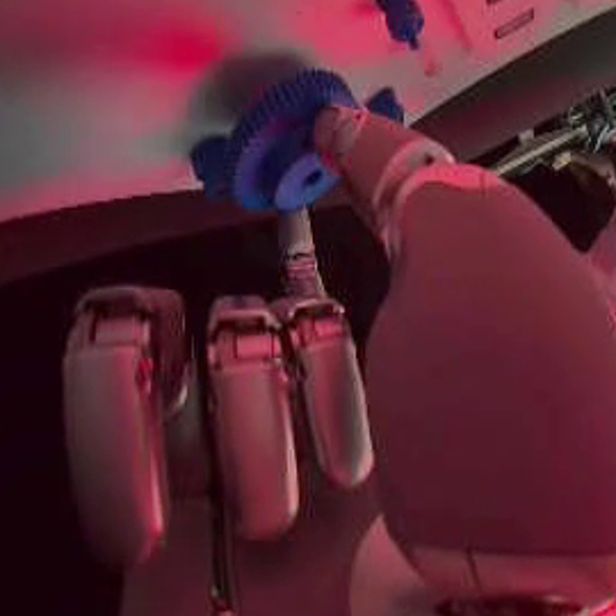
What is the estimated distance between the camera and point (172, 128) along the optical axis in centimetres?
12.2

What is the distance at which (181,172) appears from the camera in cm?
16.1

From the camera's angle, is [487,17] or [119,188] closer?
[487,17]

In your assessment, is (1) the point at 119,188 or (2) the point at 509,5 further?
(1) the point at 119,188

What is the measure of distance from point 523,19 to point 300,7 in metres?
0.12

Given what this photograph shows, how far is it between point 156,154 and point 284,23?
0.261 ft

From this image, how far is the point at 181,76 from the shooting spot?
9.6cm

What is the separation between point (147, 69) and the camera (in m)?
0.09

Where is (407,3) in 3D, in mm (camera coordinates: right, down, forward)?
(32, -88, 85)

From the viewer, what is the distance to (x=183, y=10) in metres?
0.07

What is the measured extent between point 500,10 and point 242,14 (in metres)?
0.12

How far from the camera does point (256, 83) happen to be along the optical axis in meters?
0.12

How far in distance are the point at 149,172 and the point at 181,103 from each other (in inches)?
1.91

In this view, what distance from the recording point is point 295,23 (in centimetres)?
9.3

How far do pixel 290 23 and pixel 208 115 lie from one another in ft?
0.17

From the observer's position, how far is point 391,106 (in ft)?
0.53

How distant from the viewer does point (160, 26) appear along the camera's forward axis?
0.07 metres

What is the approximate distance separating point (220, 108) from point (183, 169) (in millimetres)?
47

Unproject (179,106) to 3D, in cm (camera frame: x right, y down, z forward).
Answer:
(-5.5, -6.3, 11.1)

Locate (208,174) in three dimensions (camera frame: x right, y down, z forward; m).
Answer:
(-0.050, -0.050, 0.143)
